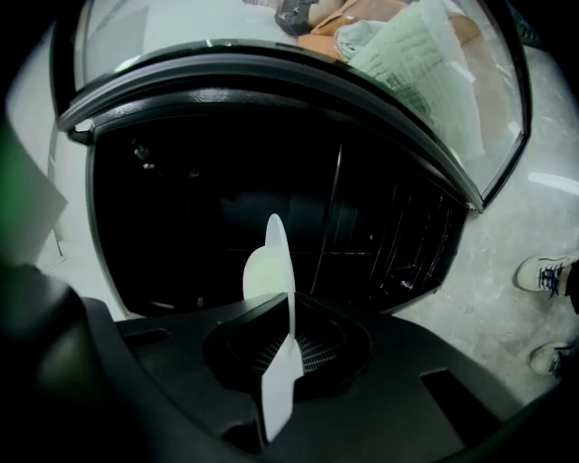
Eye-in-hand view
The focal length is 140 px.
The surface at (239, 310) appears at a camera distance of 6.5 cm.
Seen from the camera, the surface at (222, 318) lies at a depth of 5.4 cm.
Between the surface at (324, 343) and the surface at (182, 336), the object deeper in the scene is the surface at (324, 343).
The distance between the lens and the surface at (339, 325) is 5.9 cm.
